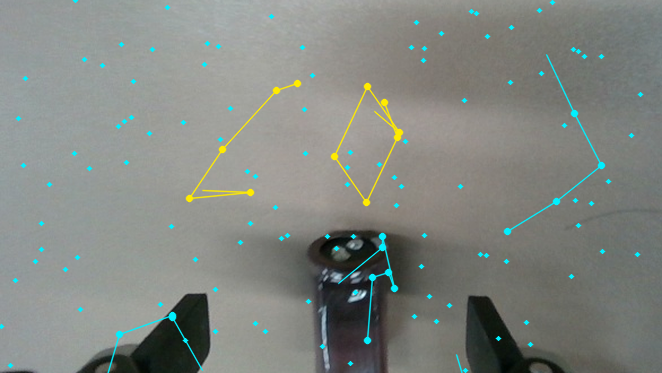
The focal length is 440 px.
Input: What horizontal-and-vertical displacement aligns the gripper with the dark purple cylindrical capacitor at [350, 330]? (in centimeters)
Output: 0.5cm right; 0.1cm down.
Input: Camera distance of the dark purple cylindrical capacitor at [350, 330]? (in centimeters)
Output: 15.7cm.
